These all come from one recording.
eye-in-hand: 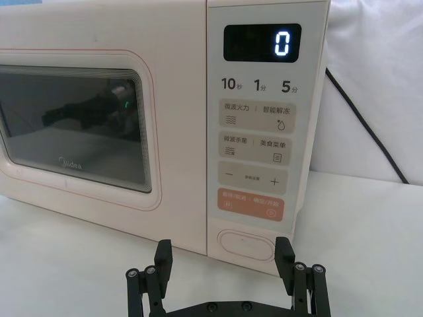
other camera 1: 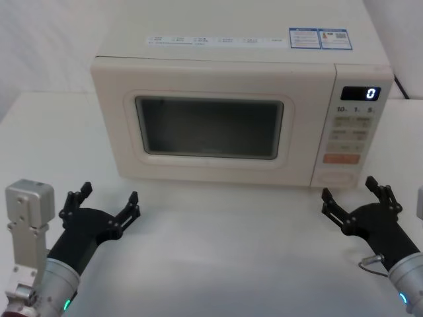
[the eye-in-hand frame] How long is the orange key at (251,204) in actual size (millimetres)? 59
